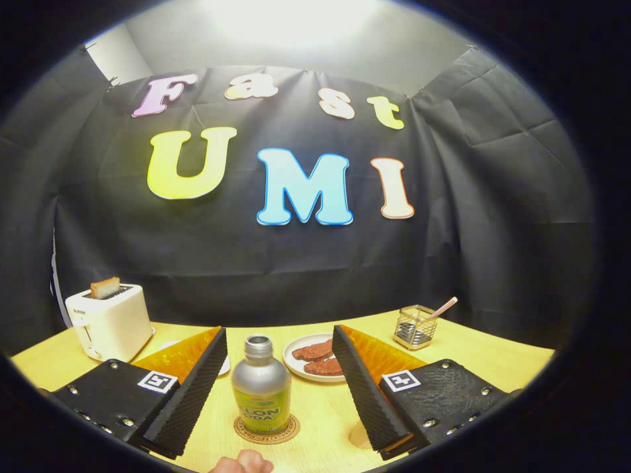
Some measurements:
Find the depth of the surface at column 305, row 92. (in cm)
78.7 centimeters.
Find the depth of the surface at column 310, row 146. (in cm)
73.8 centimeters.
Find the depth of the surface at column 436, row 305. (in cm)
82.7 centimeters.
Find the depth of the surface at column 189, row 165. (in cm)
57.3 centimeters.
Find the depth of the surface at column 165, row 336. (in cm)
39.8 centimeters.
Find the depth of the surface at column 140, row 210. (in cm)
50.0 centimeters.
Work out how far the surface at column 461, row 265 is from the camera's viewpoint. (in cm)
76.8 centimeters.
